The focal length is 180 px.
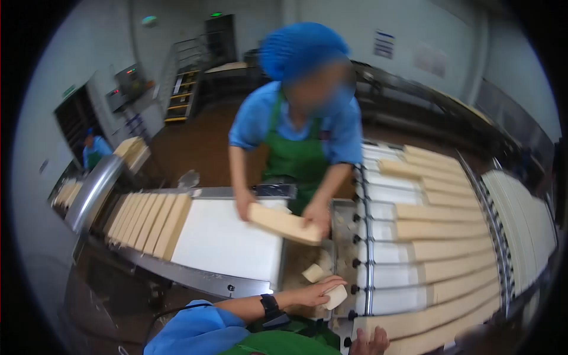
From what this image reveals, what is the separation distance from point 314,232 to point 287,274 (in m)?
0.925

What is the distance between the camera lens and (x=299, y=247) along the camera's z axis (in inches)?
51.18

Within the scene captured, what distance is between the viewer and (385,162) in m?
0.911

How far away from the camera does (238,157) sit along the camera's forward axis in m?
0.779

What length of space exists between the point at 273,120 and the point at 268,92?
4.11 inches

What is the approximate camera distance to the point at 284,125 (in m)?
0.622

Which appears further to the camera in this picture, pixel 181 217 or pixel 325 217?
pixel 181 217

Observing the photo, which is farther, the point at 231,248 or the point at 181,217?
the point at 181,217

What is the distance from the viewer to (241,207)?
71.8 cm

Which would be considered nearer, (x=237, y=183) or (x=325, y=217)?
(x=325, y=217)

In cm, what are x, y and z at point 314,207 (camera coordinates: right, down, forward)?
(8.6, 8.6, 63.8)

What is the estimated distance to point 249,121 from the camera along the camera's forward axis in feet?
2.215

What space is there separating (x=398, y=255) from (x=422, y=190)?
408mm

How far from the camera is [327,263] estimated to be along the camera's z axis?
4.083 feet

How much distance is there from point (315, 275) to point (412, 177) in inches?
28.16

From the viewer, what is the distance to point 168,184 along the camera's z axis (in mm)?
2266

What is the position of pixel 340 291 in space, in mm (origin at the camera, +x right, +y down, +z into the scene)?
(149, 318, 453)

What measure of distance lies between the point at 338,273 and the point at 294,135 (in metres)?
1.175

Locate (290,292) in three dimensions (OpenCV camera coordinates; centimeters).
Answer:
(0.1, 27.8, 40.6)

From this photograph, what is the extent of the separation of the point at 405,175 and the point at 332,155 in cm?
48.7

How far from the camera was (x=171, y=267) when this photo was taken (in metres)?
0.627
